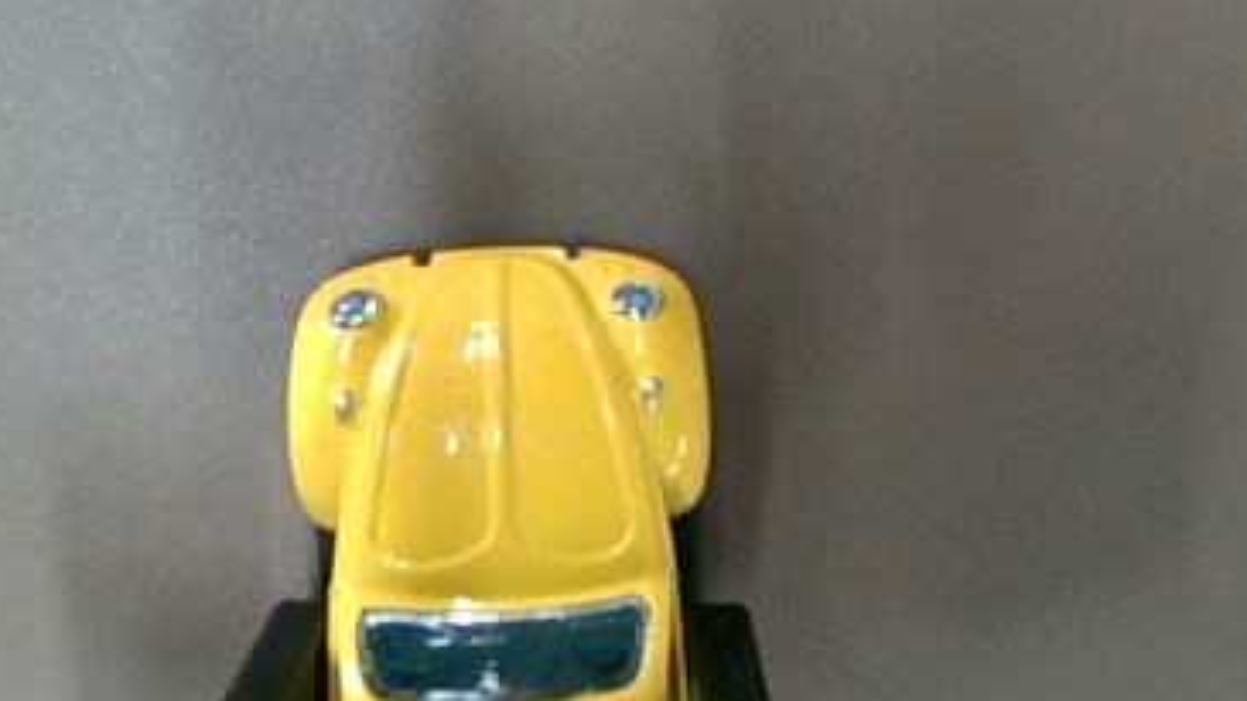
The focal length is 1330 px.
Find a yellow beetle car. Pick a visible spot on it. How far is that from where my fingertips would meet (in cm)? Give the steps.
Where the fingertips would meet: at (508, 673), depth ≈ 16.4 cm
Yellow beetle car: at (500, 405), depth ≈ 13.9 cm
Forward = object depth - fingertip depth = 13.9 - 16.4 = -2.5 cm
Right of the fingertips ≈ 0.1 cm
Down from the fingertips ≈ -3.8 cm
Total distance = sqrt(forward^2 + right^2 + down^2) = sqrt((-2.5)^2 + 0.1^2 + (-3.8)^2) = 4.5 cm
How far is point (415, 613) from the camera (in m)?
0.133
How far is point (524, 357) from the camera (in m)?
0.141
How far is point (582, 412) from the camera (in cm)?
14.0
